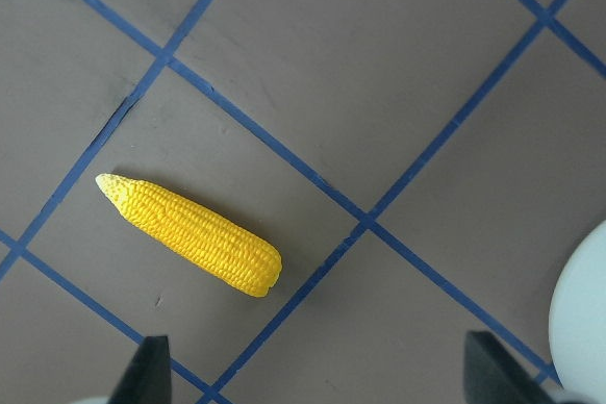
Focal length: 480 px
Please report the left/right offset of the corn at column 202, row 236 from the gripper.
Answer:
left by 8 centimetres
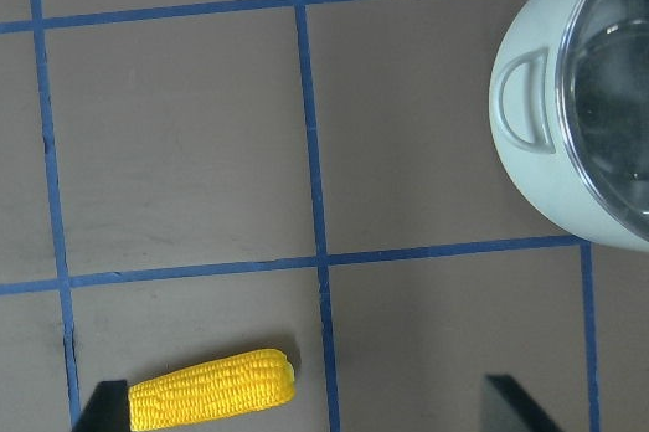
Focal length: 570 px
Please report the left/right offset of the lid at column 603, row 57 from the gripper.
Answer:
right by 28 centimetres
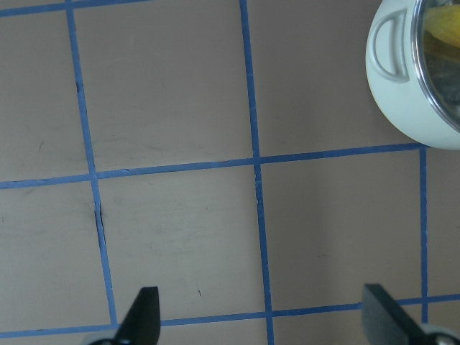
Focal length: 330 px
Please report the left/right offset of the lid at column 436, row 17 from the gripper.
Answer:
right by 22 centimetres
